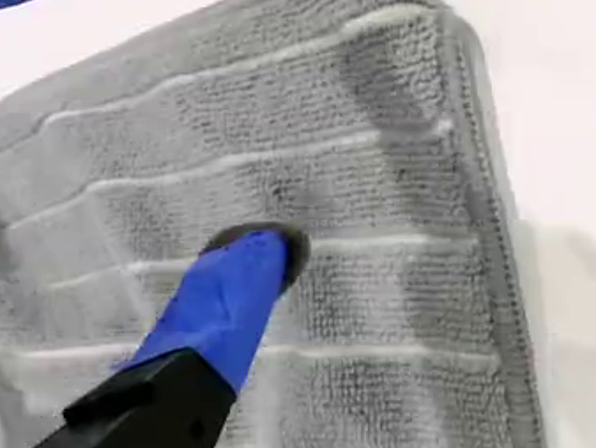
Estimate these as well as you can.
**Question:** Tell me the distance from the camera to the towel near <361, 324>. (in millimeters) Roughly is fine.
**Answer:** Approximately 163 millimeters.

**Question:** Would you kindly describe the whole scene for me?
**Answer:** A grey cloth with pale raised lines and a stitched edge lies on a white surface. A blue fingertip on a black mount reaches in from the lower left, with a dark rounded patch around its tip.

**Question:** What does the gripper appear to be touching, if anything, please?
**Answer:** A grey ribbed cloth

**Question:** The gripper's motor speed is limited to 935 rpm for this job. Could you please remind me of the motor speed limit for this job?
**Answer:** 935 rpm

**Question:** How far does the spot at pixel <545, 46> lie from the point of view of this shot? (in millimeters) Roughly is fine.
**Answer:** Approximately 138 millimeters.

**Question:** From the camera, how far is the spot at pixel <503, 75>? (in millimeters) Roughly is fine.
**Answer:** Approximately 144 millimeters.

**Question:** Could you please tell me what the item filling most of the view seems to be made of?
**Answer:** It seems to be made of a soft, textured fabric, such as terry or microfibre.

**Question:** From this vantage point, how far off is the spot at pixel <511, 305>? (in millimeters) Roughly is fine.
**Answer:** Approximately 149 millimeters.

